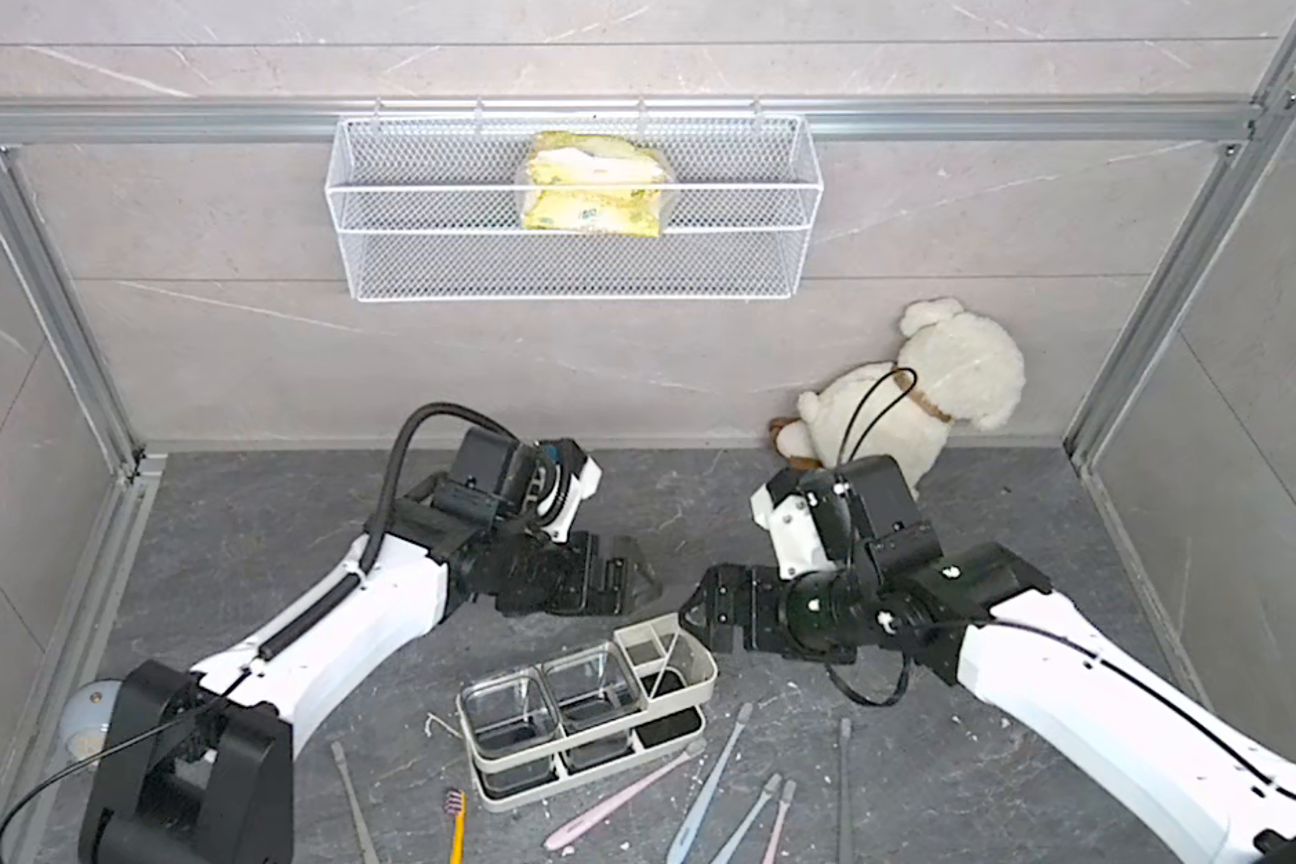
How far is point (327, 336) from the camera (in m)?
1.151
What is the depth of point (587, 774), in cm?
94.1
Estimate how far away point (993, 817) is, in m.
0.933
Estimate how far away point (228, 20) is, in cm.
87.8
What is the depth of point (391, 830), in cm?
92.5
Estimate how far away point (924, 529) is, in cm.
65.8
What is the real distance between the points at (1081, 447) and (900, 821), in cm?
59.4
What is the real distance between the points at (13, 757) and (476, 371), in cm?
64.6
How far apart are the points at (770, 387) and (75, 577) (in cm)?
85.1
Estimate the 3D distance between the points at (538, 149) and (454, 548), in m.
0.426
